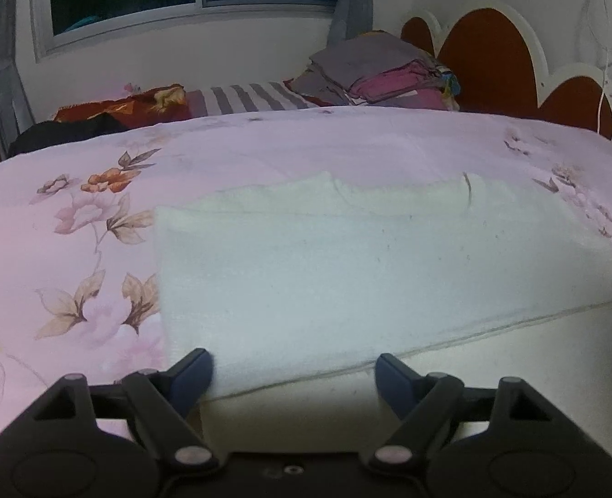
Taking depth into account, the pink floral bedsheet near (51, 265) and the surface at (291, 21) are 183 centimetres apart.
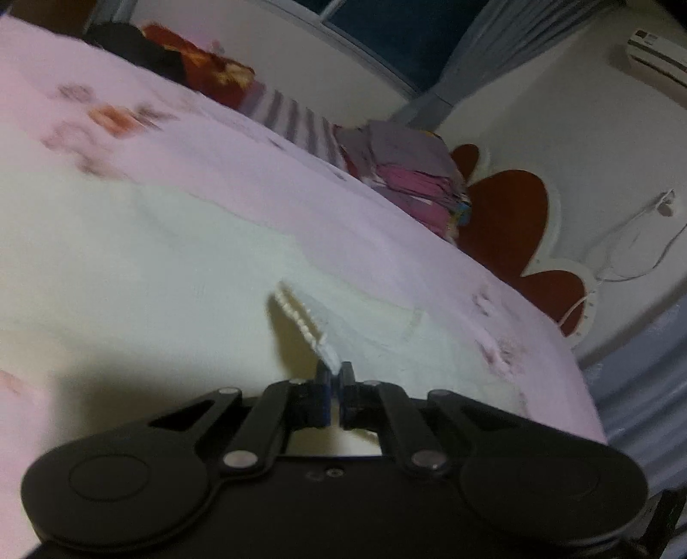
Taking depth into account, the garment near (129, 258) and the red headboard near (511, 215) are 152 centimetres apart.
